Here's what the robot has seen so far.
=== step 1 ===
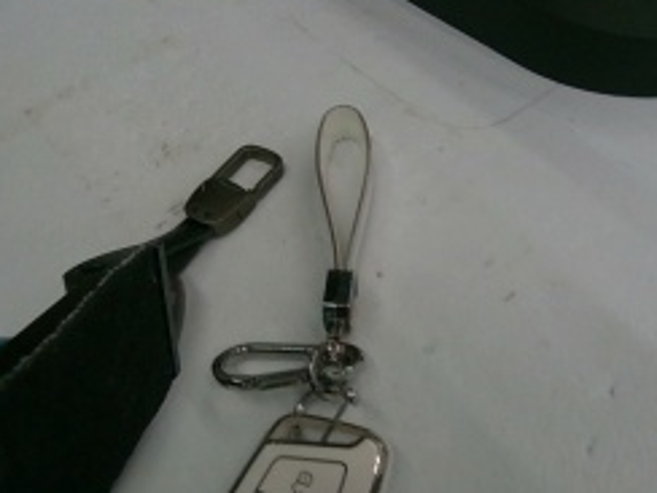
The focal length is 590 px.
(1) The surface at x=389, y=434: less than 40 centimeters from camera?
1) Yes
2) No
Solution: 1
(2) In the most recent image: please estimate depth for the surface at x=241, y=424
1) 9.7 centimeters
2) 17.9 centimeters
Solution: 2
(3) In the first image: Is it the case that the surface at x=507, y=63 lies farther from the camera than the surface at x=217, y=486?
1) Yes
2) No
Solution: 1
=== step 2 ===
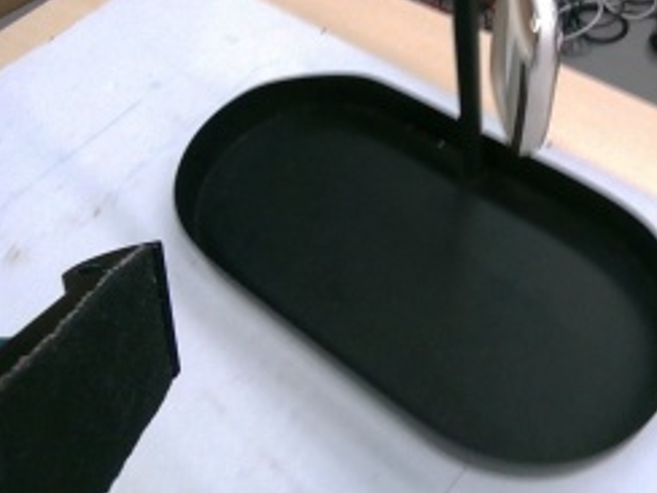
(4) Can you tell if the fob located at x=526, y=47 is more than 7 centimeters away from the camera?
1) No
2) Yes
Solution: 2
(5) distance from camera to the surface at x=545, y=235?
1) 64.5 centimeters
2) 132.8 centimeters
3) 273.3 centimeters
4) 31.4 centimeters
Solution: 4
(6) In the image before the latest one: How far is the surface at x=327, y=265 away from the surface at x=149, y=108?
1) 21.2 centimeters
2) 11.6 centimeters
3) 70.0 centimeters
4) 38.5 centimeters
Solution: 2
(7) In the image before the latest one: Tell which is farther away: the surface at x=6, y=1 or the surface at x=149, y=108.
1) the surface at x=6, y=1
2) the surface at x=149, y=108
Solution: 1
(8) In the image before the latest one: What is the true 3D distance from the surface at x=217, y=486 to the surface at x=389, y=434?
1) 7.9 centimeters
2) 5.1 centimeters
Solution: 2
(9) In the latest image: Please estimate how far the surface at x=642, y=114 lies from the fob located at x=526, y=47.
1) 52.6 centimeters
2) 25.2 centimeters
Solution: 2
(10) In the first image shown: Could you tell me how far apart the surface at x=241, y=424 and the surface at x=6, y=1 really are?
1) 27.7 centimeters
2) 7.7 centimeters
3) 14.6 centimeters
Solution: 1
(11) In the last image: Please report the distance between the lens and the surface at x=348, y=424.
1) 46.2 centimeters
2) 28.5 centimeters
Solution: 2
